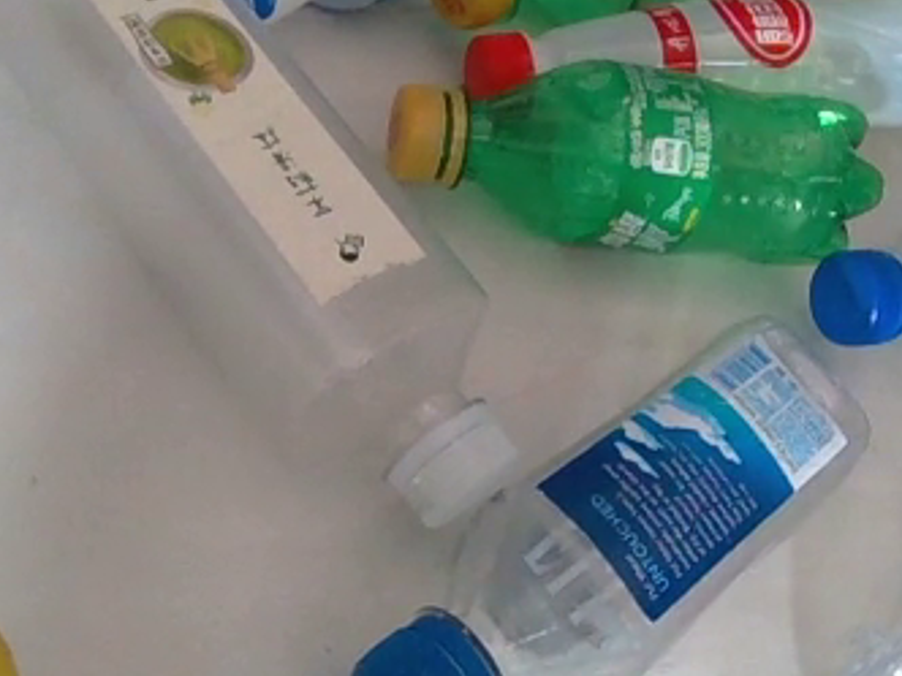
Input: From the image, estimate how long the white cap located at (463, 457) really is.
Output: Approximately 0.029m.
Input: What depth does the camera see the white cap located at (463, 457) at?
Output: Approximately 0.261m.
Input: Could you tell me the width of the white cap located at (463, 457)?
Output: Approximately 0.020m.
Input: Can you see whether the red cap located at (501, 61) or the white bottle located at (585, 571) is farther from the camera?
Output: The red cap.
